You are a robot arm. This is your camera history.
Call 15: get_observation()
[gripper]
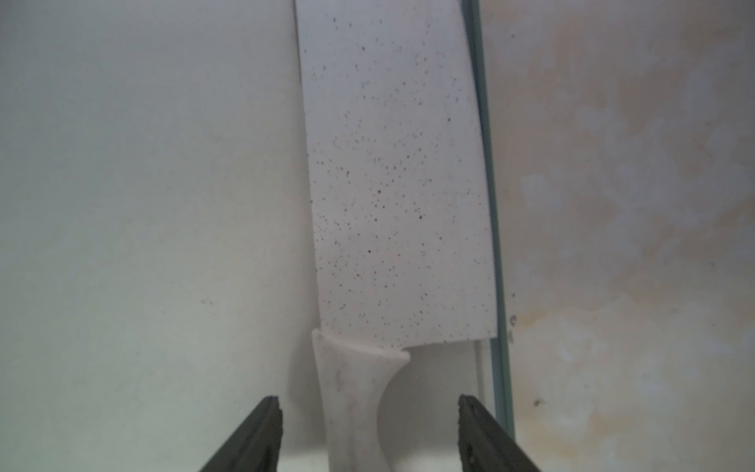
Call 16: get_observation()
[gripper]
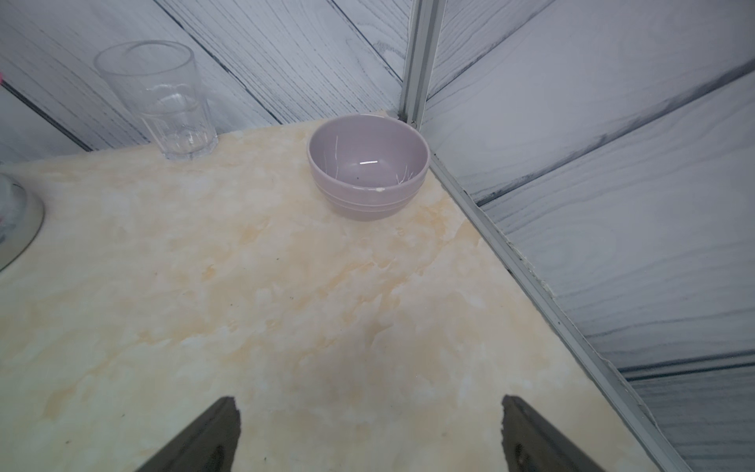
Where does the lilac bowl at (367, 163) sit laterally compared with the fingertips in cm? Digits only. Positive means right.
-0.9
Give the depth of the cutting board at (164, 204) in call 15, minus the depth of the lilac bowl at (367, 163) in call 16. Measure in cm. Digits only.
-20.1
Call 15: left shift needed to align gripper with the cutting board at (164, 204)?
yes
